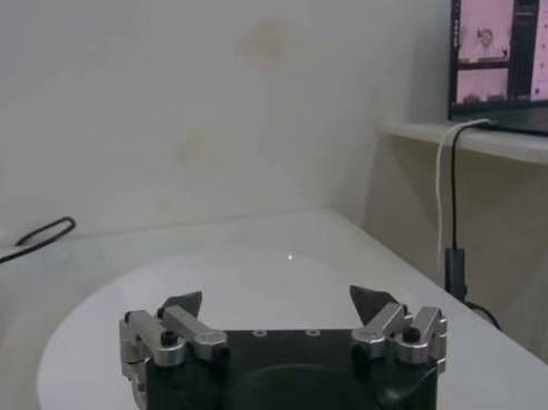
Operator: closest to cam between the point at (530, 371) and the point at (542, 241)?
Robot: the point at (530, 371)
